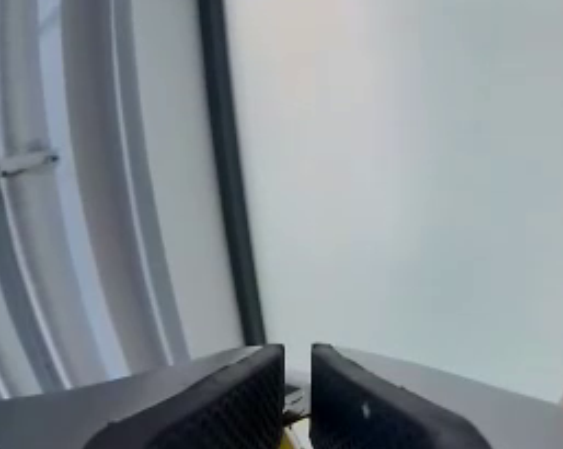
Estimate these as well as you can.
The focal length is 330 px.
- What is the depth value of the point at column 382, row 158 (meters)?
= 0.906
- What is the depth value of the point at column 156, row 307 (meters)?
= 1.137
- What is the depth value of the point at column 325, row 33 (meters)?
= 0.874
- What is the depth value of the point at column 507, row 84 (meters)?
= 0.674
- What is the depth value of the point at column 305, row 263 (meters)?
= 1.162
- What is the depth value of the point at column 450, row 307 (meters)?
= 0.932
